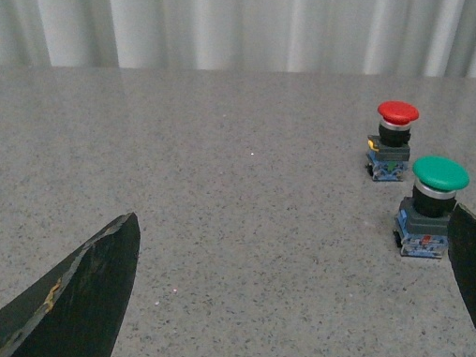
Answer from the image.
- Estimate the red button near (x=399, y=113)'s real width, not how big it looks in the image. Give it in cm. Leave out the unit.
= 3.6
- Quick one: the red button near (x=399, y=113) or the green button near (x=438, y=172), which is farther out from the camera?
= red button
